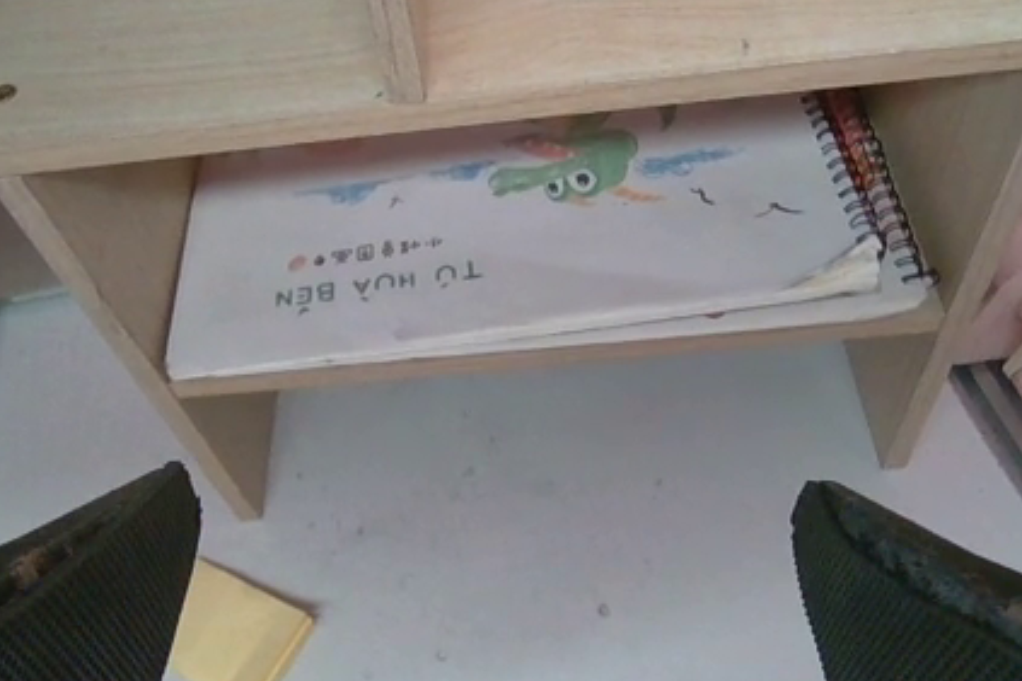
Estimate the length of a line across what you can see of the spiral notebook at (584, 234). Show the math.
Actual span ≈ 30.0 cm
Edges: (180, 277), (901, 202)
Span in pixels = √((901 − 180)² + (277 − 202)²) = 725 px
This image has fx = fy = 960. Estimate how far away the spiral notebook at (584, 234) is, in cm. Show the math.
Distance = focal length × actual span / span in pixels = 960 × 30.0 / 725 = 39.7 cm
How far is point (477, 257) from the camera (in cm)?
38.8
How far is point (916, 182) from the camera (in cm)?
38.1
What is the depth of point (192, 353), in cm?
38.0
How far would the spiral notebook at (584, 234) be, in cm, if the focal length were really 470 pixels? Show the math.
Distance = focal length × actual span / span in pixels = 470 × 30.0 / 725 = 19.4 cm
